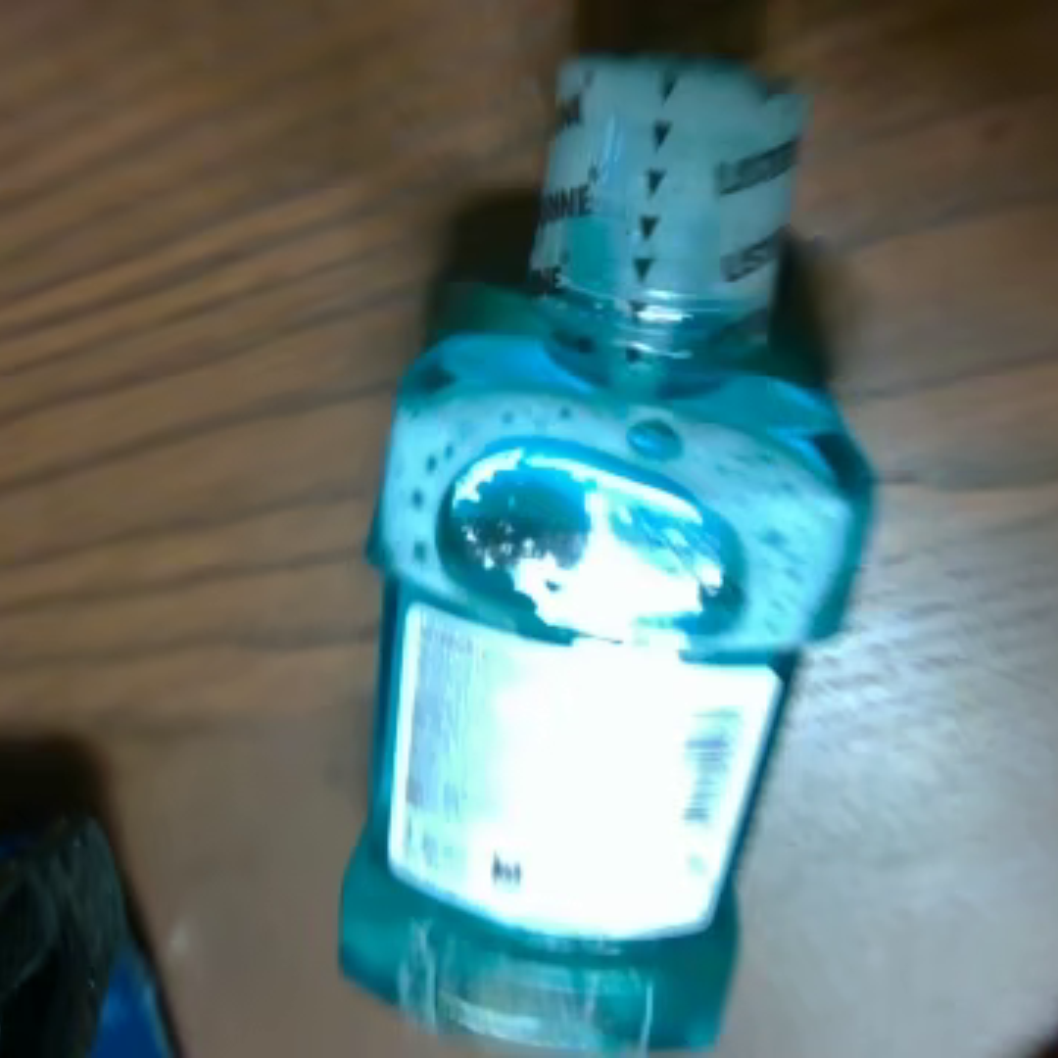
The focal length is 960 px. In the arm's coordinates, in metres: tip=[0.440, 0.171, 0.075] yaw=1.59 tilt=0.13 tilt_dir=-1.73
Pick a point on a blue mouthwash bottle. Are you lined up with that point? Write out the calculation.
Blue mouthwash bottle: at (621, 527)
Spot straight below the gripper: (609, 657)
Offset right in the picture ≈ 0.001 m
Offset up in the picture ≈ 0.020 m
Picture right, in the arm's axes = (cos(yaw), sin(yaw)) = (cos(1.59), sin(1.59)) = (-0.019, 1.000)
Picture up, in the arm's axes = (-sin(yaw), cos(yaw)) = (-1.000, -0.019)
Move = offset right · picture right + offset up · picture up = 0.001 · (-0.019, 1.000) + 0.020 · (-1.000, -0.019) = (-0.020, 0.001) m
Target = tip + move = (0.440, 0.171) + (-0.020, 0.001) = (0.420, 0.172) m
Distance to move = √((-0.020)² + 0.001²) = 0.02002 m
Lined up (within 0.02 m)? 0.02002 ≥ 0.02, so no
